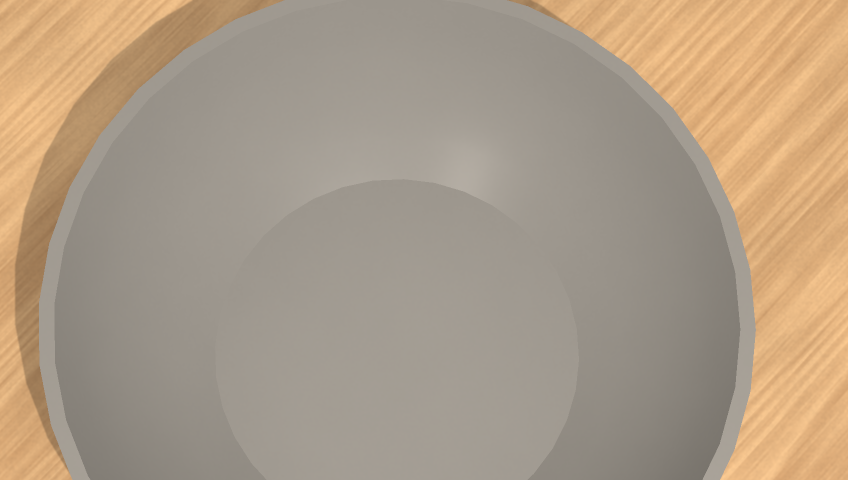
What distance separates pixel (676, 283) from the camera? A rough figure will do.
48 centimetres
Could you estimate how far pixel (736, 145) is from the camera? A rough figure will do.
51 centimetres
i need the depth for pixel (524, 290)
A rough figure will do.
49 centimetres
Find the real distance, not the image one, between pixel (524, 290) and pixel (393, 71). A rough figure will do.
5 centimetres
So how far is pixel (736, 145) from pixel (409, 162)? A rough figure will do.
7 centimetres
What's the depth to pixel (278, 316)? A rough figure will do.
49 centimetres
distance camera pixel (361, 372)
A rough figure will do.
49 centimetres
